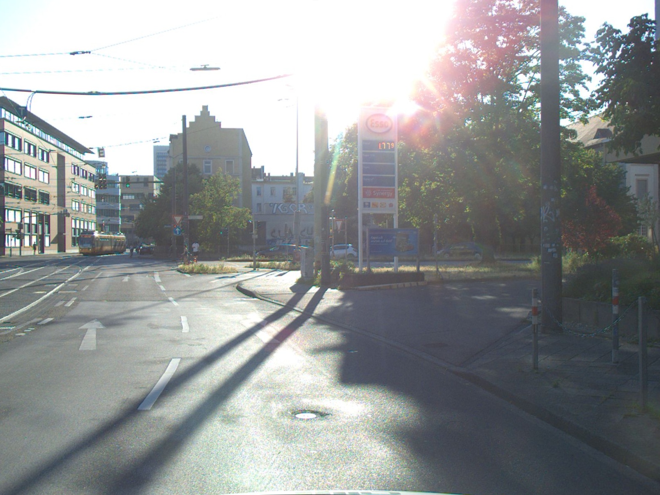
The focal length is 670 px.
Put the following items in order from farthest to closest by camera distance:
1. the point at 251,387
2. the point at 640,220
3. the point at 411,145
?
the point at 411,145 > the point at 640,220 > the point at 251,387

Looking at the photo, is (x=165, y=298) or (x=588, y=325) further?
(x=165, y=298)

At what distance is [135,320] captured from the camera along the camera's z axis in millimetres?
14840

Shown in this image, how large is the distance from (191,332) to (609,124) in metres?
8.60

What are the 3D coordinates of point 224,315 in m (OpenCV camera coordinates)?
(-2.53, 1.56, 15.85)

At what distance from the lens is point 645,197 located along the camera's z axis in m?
13.5

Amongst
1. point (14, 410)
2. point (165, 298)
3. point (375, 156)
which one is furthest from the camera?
point (375, 156)

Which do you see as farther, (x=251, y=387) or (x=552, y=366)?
(x=552, y=366)

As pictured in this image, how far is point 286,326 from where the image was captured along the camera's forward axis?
13720 mm

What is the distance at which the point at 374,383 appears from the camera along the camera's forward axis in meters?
7.94

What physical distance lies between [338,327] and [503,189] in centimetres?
2043

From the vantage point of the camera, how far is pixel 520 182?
1408 inches

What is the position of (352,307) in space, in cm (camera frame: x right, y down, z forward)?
(58, 145, 1690)

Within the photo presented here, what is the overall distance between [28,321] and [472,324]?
954 cm

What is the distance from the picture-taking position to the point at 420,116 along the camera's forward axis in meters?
33.8

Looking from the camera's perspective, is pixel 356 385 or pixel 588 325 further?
pixel 588 325

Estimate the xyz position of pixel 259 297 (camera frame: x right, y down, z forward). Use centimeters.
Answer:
(-237, 158, 2218)

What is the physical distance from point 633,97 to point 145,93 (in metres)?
16.8

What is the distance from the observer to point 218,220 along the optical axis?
7550 centimetres

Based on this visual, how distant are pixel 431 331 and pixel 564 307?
98.2 inches

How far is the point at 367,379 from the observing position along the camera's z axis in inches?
317

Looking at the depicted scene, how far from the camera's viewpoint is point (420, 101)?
3486 centimetres

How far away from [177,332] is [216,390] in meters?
5.51
